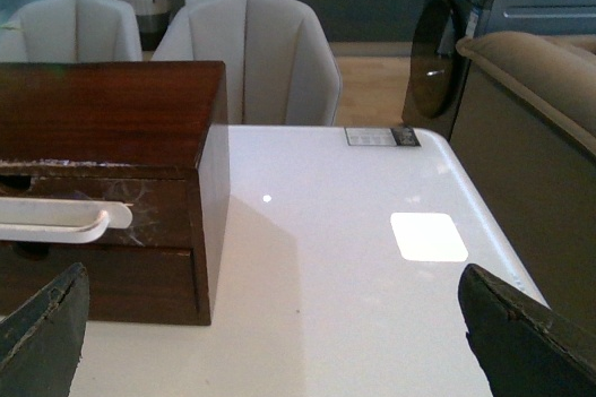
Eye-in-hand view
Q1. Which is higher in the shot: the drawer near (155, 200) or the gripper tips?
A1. The drawer near (155, 200).

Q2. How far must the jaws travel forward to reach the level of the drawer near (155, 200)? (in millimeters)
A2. 260 millimeters.

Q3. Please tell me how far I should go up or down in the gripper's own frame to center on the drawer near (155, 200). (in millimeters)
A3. 147 millimeters down.

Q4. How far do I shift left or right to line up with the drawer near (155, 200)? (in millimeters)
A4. 79 millimeters to the left.

